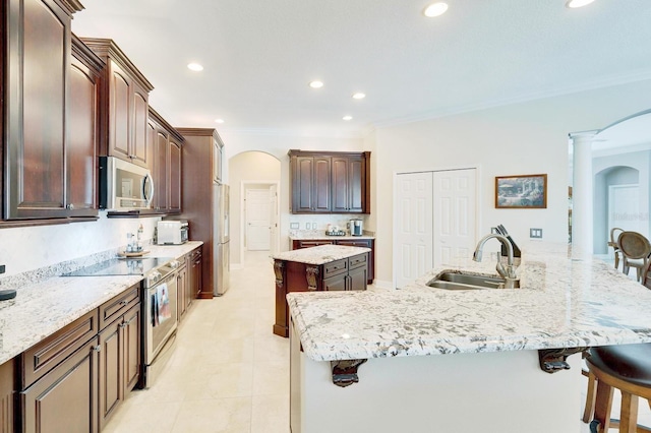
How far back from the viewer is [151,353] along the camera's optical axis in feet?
7.76

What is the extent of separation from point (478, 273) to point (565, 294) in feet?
3.25

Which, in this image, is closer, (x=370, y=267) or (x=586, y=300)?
(x=586, y=300)

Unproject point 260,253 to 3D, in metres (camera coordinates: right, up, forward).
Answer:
(-2.02, -1.16, 9.48)

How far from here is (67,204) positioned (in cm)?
176

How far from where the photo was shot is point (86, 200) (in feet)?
6.66

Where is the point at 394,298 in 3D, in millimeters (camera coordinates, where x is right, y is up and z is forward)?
(263, -314, 1161)

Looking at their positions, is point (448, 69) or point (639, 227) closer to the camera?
point (448, 69)

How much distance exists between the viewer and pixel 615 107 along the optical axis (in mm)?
3518

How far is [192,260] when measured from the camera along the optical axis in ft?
13.6

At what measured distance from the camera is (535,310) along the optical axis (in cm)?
105

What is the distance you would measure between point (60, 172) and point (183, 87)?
8.34ft

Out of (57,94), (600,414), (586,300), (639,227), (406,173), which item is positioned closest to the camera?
(586,300)

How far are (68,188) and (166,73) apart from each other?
7.16 ft

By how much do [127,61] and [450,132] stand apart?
409cm

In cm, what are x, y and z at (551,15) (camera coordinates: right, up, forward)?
(178, 158, 238)

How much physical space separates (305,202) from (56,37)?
4208 millimetres

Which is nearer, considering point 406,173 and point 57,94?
point 57,94

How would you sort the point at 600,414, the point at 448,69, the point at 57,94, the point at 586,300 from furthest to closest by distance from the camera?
1. the point at 448,69
2. the point at 57,94
3. the point at 600,414
4. the point at 586,300

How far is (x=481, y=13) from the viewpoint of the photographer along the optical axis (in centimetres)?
235

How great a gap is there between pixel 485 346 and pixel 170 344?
2873 mm

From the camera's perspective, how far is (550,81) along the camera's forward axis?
3.59 metres

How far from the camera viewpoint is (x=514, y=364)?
1017 millimetres
